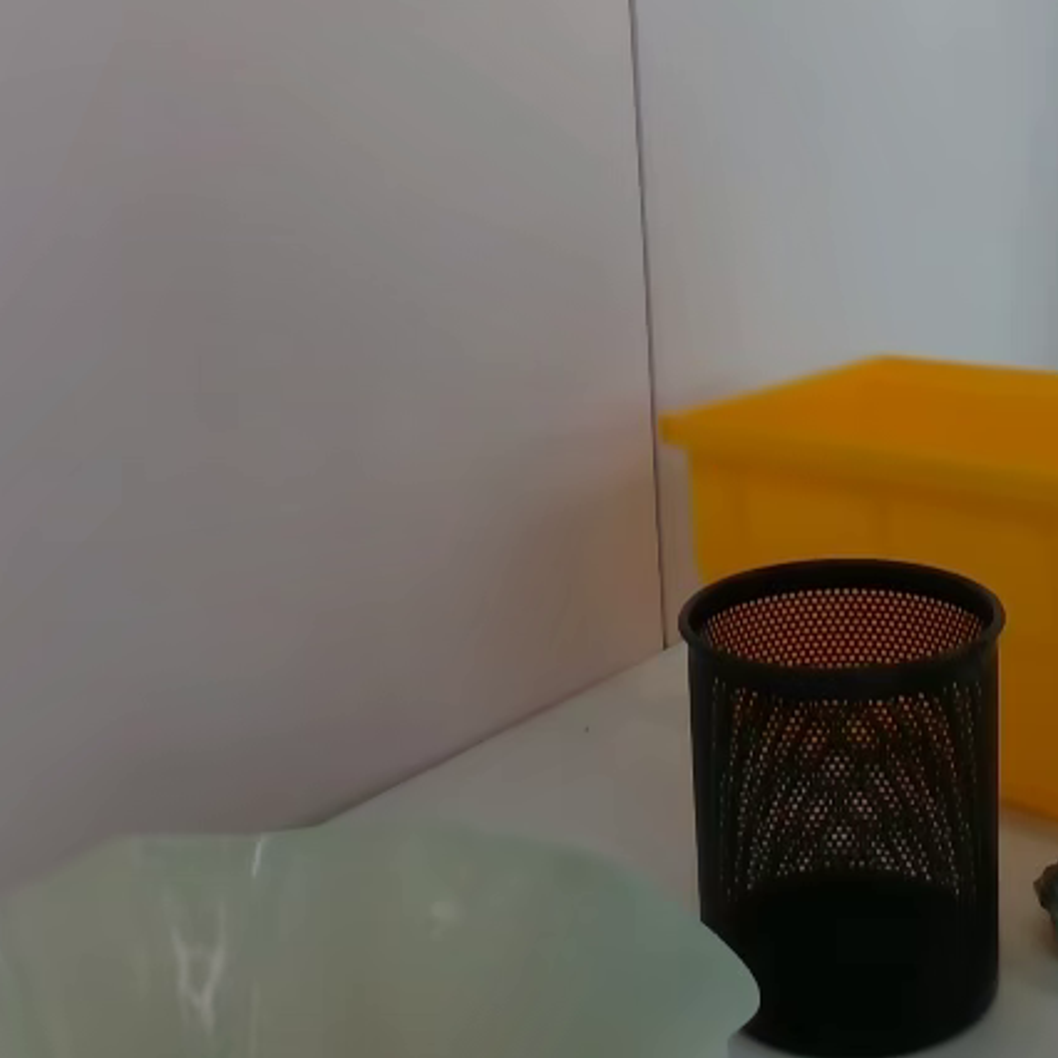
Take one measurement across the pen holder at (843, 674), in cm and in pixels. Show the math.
Physical span ≈ 7.6 cm
Edge pixels: (696, 809), (997, 809)
Span in the image = 997 - 696 = 301 px
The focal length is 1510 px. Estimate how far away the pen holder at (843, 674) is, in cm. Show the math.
Depth = focal length · physical span / span in the image = 1510 · 7.6 / 301 = 38.1 cm
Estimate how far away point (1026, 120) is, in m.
0.877
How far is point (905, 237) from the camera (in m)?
0.778
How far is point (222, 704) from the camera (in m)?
0.469
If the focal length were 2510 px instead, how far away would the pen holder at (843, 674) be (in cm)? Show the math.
Depth = focal length · physical span / span in the image = 2510 · 7.6 / 301 = 63.4 cm
